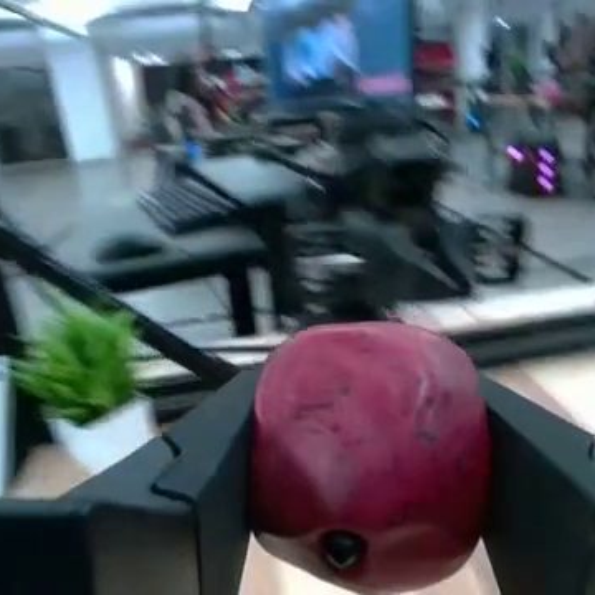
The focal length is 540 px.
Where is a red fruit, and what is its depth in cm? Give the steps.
Location: (371, 465)
Opposite edges: (252, 457), (488, 457)
Size in pixels = 488 − 252 = 236 px
True size ≈ 3.7 cm
Distance from the camera = focal length × true size / size in pixels = 540 × 3.7 / 236 = 8.5 cm
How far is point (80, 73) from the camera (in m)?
4.908
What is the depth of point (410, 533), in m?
0.078
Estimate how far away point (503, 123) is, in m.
4.954
